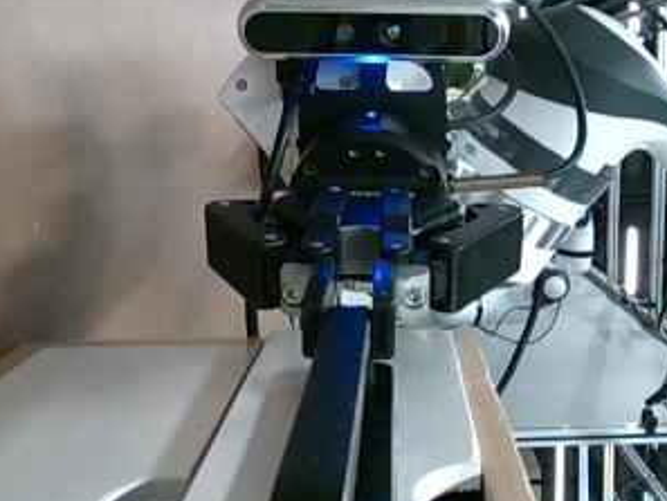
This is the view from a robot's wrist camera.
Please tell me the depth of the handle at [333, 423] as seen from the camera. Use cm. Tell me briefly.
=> The camera is 17.4 centimetres from the handle at [333, 423].
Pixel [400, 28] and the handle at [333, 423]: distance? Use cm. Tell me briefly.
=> ~19.0 centimetres
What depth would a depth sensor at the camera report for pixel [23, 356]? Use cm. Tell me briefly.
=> 39.7 centimetres or so.
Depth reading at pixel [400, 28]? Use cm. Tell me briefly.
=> I'd say 32.2 centimetres.
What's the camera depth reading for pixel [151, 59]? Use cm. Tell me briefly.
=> Somewhere near 65.0 centimetres.
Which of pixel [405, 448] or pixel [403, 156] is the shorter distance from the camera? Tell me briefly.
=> Pixel [405, 448].
